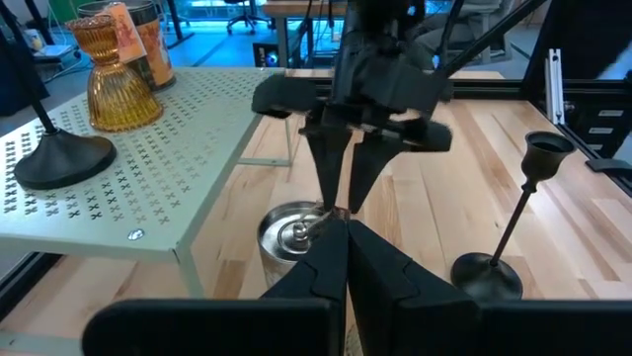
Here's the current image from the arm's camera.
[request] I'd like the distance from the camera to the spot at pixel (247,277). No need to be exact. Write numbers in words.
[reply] Thirty-five centimetres
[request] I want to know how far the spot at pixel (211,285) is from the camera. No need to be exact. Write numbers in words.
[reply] Thirty-four centimetres
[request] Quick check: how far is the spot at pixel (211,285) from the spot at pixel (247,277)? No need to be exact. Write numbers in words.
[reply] Four centimetres
